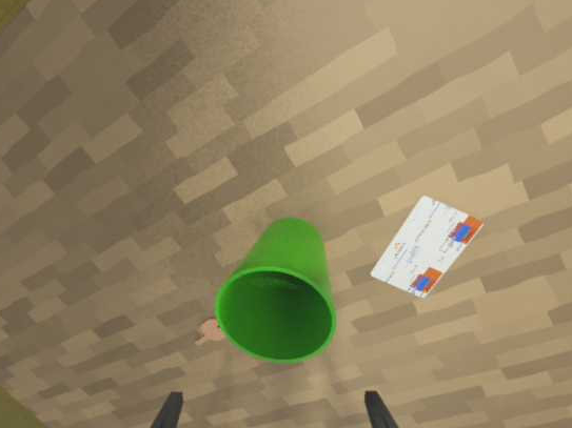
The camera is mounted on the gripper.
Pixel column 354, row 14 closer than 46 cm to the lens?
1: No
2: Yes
2: Yes
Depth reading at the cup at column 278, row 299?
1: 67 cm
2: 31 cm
2: 31 cm
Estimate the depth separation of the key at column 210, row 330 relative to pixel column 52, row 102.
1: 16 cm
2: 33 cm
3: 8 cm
3: 8 cm
